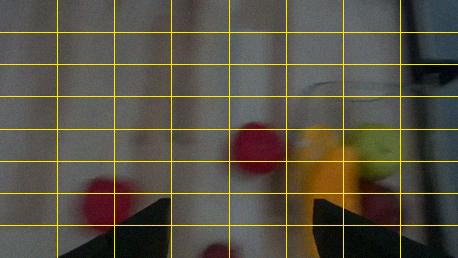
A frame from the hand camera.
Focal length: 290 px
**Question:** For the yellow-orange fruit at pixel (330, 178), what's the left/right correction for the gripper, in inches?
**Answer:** Right 3.8in

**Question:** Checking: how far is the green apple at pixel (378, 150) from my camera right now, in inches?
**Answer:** 13.1in

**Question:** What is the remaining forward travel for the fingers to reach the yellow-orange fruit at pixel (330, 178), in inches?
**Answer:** 5.9in

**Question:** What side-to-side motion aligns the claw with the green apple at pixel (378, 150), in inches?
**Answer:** Right 7.1in

